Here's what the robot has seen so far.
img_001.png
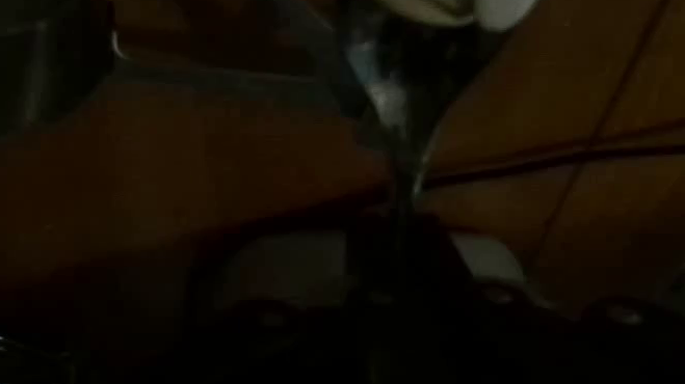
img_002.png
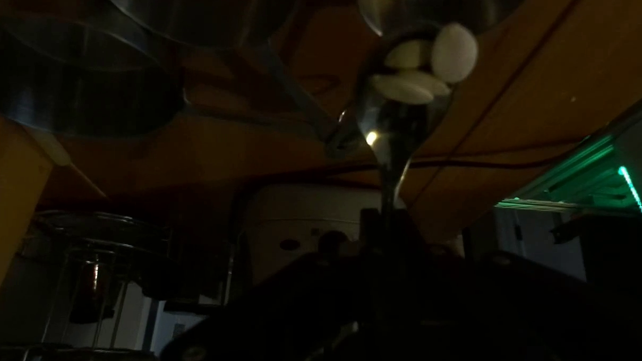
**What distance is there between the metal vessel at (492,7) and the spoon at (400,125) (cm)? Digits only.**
5.3

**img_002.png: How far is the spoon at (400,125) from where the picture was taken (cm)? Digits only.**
14.1

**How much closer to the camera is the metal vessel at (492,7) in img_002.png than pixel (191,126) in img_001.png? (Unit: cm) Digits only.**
15.1

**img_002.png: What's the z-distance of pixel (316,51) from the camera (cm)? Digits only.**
20.0

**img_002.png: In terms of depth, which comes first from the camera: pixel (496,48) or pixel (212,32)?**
pixel (212,32)

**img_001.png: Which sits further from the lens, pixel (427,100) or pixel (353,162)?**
pixel (353,162)

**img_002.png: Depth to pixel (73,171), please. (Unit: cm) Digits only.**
33.6

